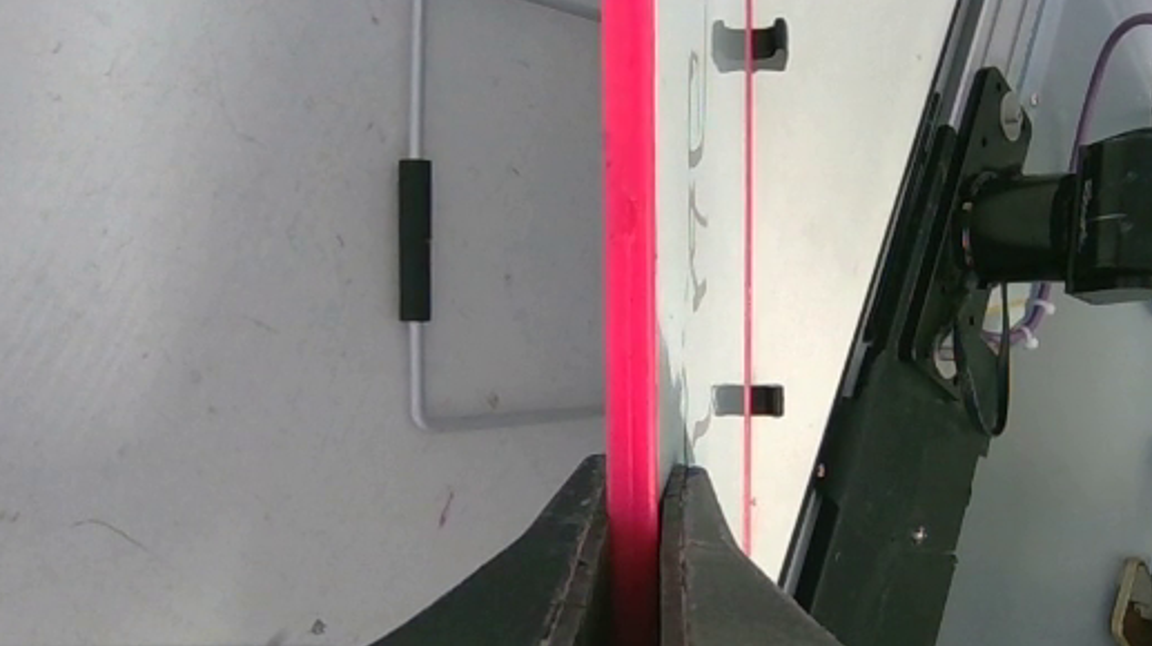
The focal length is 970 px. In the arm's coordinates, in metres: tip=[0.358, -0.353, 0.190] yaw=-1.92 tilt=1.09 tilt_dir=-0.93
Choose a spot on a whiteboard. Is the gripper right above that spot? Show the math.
Whiteboard: pixel (631, 272)
Going straight down, the gripper lands at: (210, 408)
Error right in the image ≈ -0.026 m, ignoring height (the point only appears right of the landing spot because of the viewpoint)
Error up in the image ≈ 0.030 m
Image right, in the arm's axes = (cos(yaw), sin(yaw)) = (cos(-1.92), sin(-1.92)) = (-0.342, -0.940)
Image up, in the arm's axes = (-sin(yaw), cos(yaw)) = (0.940, -0.342)
Move = error right × image right + error up × image up = -0.026 × (-0.342, -0.940) + 0.030 × (0.940, -0.342) = (0.037, 0.014) m
Goal = tip + move = (0.358, -0.353) + (0.037, 0.014) = (0.395, -0.339) m
Length of the move = √(0.037² + 0.014²) = 0.040 m
Lined up (within 0.02 m)? 0.040 ≥ 0.02, so no
